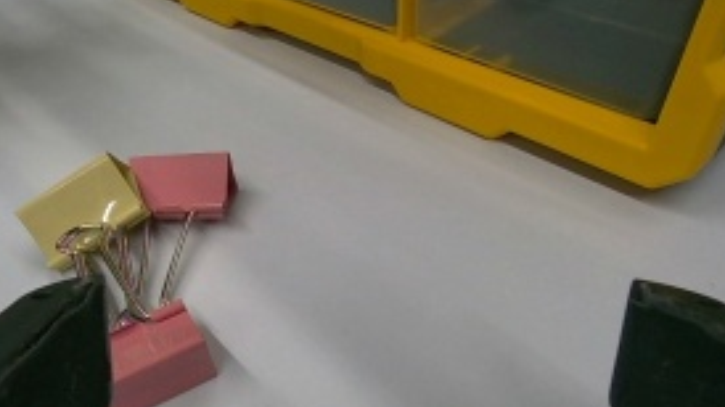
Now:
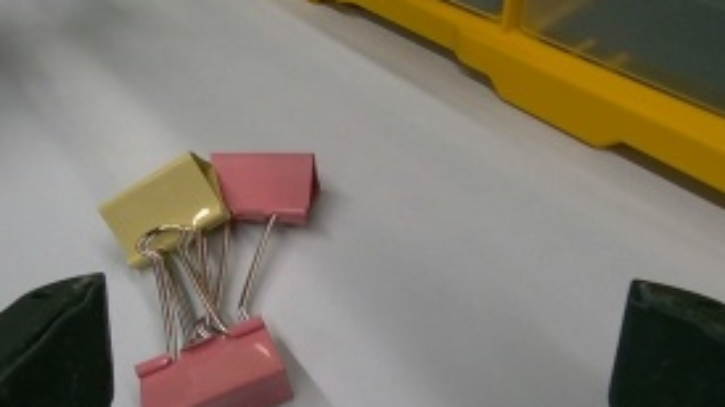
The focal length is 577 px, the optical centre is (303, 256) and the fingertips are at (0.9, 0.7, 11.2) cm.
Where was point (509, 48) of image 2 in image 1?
[406, 55]
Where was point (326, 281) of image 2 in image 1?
[247, 271]
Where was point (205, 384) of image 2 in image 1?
[127, 368]
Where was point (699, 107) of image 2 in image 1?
[574, 96]
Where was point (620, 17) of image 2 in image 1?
[504, 26]
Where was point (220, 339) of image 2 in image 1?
[141, 325]
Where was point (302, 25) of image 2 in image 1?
[218, 47]
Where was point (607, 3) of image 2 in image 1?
[491, 16]
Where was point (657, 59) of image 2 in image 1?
[536, 59]
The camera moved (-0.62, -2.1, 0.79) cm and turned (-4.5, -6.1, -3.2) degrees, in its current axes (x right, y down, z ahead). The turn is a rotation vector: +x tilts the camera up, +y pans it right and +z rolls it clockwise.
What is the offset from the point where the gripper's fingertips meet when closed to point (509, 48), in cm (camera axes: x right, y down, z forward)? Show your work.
In image 1: (406, 55)
Lens distortion: small
Without the rotation = (406, 55) rotated by (4.5, 6.1, 3.2) degrees = (488, 5)
Parallax in y = 5 - 48 = -43 px
Pixels from centre = 5 - 256 = -251 px
Depth = (focal length × move down - pixels from centre × move ahead) / parallax = (577 × (-2.1) - (-251) × 0.79) / (-43) = (-1211.7 - (-198.29)) / (-43) = -1013.41 / (-43) = 23.6 cm
Right of the camera = (x - centre x) × depth / focal length = (509 - 303) × 23.6 / 577 = 8.4 cm
Down from the camera = (y - centre y) × depth / focal length = (48 - 256) × 23.6 / 577 = -8.5 cm
Offset = (right, down, depth) - fingertips = (8.4, -8.5, 23.6) - (0.9, 0.7, 11.2) = (7.5, -9.2, 12.4) cm
Between the fingers? no
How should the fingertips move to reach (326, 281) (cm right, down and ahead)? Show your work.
In image 1: (247, 271)
Lens distortion: small
Without the rotation = (247, 271) rotated by (4.5, 6.1, 3.2) degrees = (309, 224)
Parallax in y = 224 - 281 = -57 px
Pixels from centre = 224 - 256 = -32 px
Depth = (focal length × move down - pixels from centre × move ahead) / parallax = (577 × (-2.1) - (-32) × 0.79) / (-57) = (-1211.7 - (-25.28)) / (-57) = -1186.42 / (-57) = 20.8 cm
Right of the camera = (x - centre x) × depth / focal length = (326 - 303) × 20.8 / 577 = 0.8 cm
Down from the camera = (y - centre y) × depth / focal length = (281 - 256) × 20.8 / 577 = 0.9 cm
Offset = (right, down, depth) - fingertips = (0.8, 0.9, 20.8) - (0.9, 0.7, 11.2) = (-0.1, 0.2, 9.6) cm
Between the fingers? no
